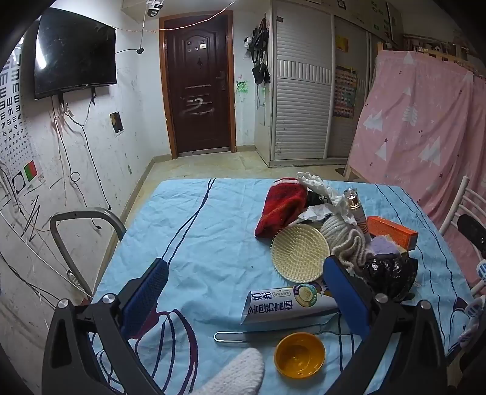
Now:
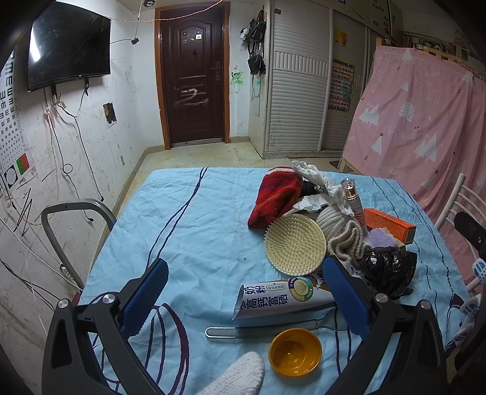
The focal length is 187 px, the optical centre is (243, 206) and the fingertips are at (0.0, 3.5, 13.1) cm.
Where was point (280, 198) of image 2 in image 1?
[285, 208]
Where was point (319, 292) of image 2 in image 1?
[323, 298]
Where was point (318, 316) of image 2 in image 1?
[322, 321]
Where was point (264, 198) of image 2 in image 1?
[270, 209]
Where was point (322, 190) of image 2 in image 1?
[326, 200]
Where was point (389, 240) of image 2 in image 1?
[391, 247]
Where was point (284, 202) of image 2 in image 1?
[289, 212]
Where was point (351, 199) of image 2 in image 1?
[354, 208]
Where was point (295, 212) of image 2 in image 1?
[300, 222]
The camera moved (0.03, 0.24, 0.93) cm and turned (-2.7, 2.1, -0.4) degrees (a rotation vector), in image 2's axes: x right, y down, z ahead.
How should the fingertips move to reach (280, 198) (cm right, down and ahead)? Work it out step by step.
Match in image 1: (285, 208)
Lens distortion: small
Without the rotation = (285, 208) rotated by (2.7, -2.1, 0.4) degrees = (278, 199)
Parallax in x = 278 - 280 = -2 px, too small to triangulate
Depth: about 20.1 cm
Right of the camera = (x - centre x) * depth / focal length = (280 - 243) * 20.1 / 187 = 4.0 cm
Down from the camera = (y - centre y) * depth / focal length = (198 - 206) * 20.1 / 187 = -0.9 cm
Offset = (right, down, depth) - fingertips = (4.0, -0.9, 20.1) - (0.0, 3.5, 13.1) = (4.0, -4.4, 7.0) cm
Between the fingers? no
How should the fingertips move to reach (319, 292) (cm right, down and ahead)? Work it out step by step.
Match in image 1: (323, 298)
Lens distortion: too large to triangulate
Depth: about 14.7 cm
Right of the camera: about 6.8 cm
Down from the camera: about 7.8 cm
Offset = (right, down, depth) - fingertips = (6.8, 7.8, 14.7) - (0.0, 3.5, 13.1) = (6.8, 4.3, 1.6) cm
Between the fingers? no
